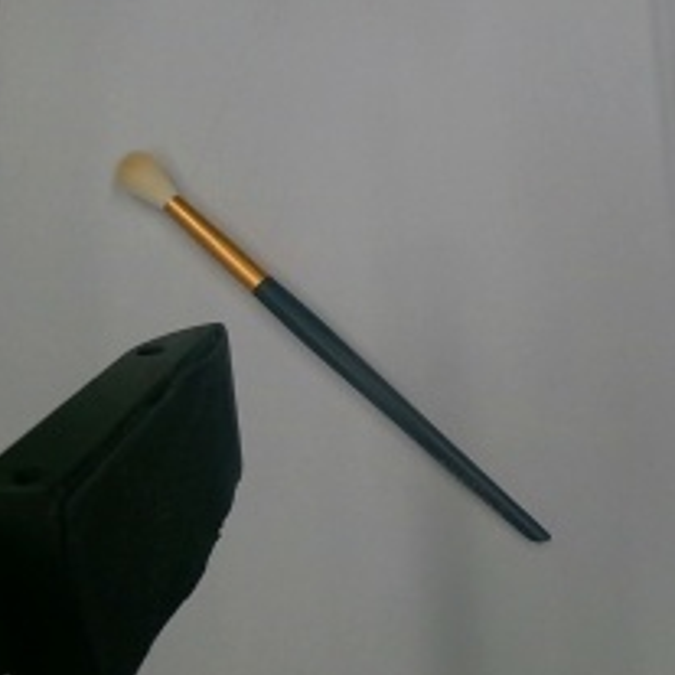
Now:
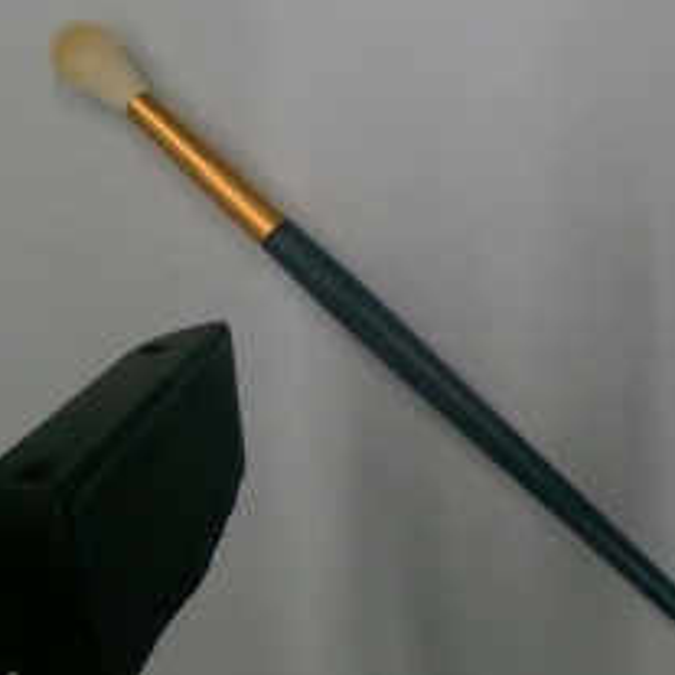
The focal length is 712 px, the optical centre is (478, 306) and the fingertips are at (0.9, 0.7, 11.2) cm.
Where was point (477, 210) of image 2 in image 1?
[396, 271]
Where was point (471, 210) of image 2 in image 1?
[392, 271]
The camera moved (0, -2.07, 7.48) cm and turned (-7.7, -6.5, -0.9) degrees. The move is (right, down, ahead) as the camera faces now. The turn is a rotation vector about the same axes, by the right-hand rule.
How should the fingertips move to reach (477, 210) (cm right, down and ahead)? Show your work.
Match in image 1: (396, 271)
Lens distortion: small
Corrected for the turn = (396, 271) rotated by (7.7, 6.5, 0.9) degrees = (478, 174)
Disparity in y = 174 - 210 = -36 px
Pixels from centre = 174 - 306 = -132 px
Depth = (focal length × move down - pixels from centre × move ahead) / disparity = (712 × (-2.07) - (-132) × 7.48) / (-36) = (-1473.84 - (-987.36)) / (-36) = -486.48 / (-36) = 13.5 cm
Right of the camera = (x - centre x) × depth / focal length = (477 - 478) × 13.5 / 712 = 0.0 cm
Down from the camera = (y - centre y) × depth / focal length = (210 - 306) × 13.5 / 712 = -1.8 cm
From the fingertips = (right, down, depth) - fingertips = (0.0, -1.8, 13.5) - (0.9, 0.7, 11.2) = (-0.9, -2.5, 2.3) cm
Between the fingers? no
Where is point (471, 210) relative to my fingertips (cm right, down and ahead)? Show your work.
Match in image 1: (392, 271)
Lens distortion: small
Corrected for the turn = (392, 271) rotated by (7.7, 6.5, 0.9) degrees = (474, 174)
Disparity in y = 174 - 210 = -36 px
Pixels from centre = 174 - 306 = -132 px
Depth = (focal length × move down - pixels from centre × move ahead) / disparity = (712 × (-2.07) - (-132) × 7.48) / (-36) = (-1473.84 - (-987.36)) / (-36) = -486.48 / (-36) = 13.5 cm
Right of the camera = (x - centre x) × depth / focal length = (471 - 478) × 13.5 / 712 = -0.1 cm
Down from the camera = (y - centre y) × depth / focal length = (210 - 306) × 13.5 / 712 = -1.8 cm
From the fingertips = (right, down, depth) - fingertips = (-0.1, -1.8, 13.5) - (0.9, 0.7, 11.2) = (-1.0, -2.5, 2.3) cm
Between the fingers? no
